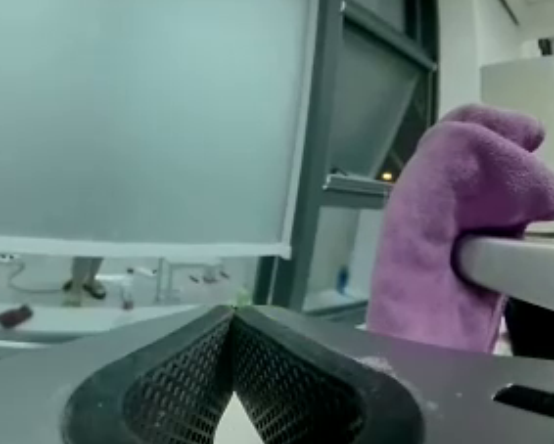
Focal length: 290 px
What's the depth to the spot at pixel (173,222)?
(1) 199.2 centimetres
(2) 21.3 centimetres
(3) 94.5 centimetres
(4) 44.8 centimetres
3
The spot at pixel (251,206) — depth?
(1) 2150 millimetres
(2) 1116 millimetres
2
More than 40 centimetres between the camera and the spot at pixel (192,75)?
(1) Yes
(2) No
1
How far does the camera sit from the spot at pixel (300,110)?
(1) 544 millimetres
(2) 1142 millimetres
2
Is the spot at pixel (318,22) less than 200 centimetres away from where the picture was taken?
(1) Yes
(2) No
1
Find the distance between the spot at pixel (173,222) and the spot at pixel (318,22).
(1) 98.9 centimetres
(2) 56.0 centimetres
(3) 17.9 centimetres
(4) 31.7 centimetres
1
